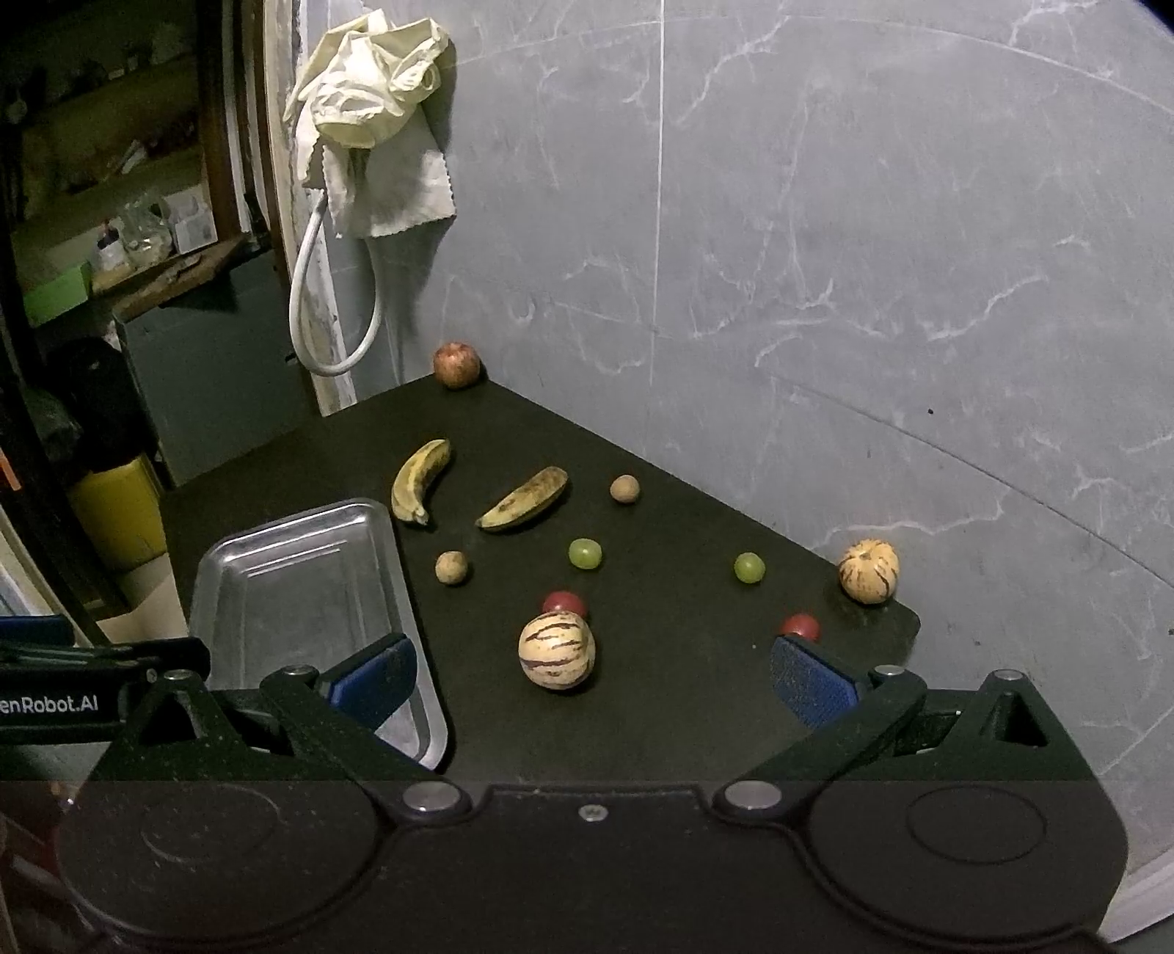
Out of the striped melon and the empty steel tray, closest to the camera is the striped melon.
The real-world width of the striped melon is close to 0.050 m.
